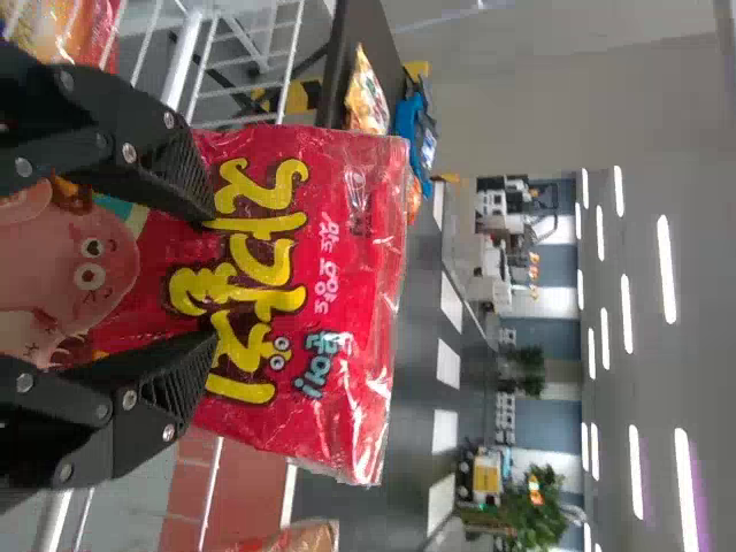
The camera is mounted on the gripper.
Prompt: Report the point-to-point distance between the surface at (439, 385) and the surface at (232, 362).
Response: Approximately 593 cm

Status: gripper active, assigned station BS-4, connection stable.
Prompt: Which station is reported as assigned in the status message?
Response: Station BS-4.

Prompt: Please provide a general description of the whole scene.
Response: The photo appears sideways and shows a black gripper holding a shiny red package with yellow lettering and a pink cartoon character. White wire racks and other packages are nearby. A large indoor space with green plants and bright ceiling lights is visible in the background.

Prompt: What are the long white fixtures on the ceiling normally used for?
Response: Lighting the room.

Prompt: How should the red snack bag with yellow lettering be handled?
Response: It should be held gently but securely so that its contents are not crushed and the packaging does not tear.

